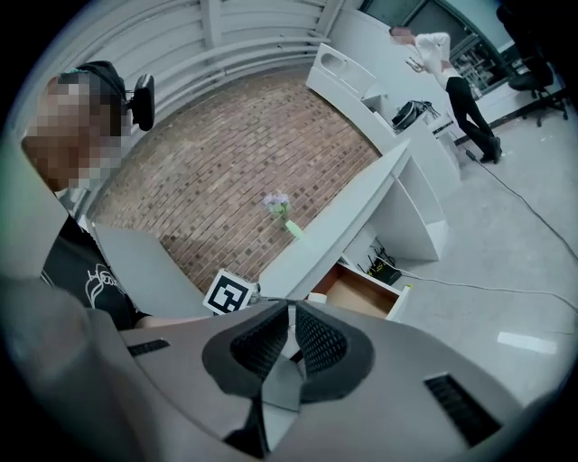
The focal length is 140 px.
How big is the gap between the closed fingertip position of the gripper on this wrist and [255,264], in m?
0.936

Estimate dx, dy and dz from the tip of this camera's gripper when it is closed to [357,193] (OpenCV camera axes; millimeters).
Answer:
(367, -244, 575)

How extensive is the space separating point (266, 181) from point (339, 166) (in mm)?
725

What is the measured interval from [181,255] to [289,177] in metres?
1.068

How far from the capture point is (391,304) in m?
0.387

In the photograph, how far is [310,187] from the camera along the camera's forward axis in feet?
3.715

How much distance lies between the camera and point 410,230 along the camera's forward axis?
2.418 ft

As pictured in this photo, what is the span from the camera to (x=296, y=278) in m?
0.434

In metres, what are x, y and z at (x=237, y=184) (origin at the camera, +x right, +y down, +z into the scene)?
(-0.422, -0.349, 1.003)

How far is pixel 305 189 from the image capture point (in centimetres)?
112.2

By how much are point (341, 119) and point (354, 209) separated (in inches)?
60.35

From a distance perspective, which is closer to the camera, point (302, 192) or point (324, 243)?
point (324, 243)

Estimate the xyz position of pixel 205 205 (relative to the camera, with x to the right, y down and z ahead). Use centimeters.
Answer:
(-65.3, -18.1, 93.7)

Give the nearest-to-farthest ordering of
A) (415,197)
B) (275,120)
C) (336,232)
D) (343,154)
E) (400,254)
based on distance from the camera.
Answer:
(336,232) < (415,197) < (400,254) < (275,120) < (343,154)

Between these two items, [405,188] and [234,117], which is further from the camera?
[234,117]

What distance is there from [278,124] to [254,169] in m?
0.558

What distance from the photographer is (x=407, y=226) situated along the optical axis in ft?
2.433

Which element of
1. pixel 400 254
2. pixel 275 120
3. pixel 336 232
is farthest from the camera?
pixel 275 120

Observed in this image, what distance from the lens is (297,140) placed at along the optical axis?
45.49 inches

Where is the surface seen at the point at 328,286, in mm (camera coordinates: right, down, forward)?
(170, 262, 579)

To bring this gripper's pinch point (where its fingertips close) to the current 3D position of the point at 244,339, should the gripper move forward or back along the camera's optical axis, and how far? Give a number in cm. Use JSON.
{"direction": "back", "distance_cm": 4.8}

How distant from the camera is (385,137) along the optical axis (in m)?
1.134

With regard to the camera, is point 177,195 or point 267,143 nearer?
point 177,195

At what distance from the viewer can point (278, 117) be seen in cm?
114.1

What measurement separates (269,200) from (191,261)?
74.3 cm

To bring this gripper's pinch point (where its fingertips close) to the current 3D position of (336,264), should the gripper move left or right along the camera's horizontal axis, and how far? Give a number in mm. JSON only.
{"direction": "right", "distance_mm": 206}

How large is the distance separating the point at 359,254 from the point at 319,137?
3.860 feet
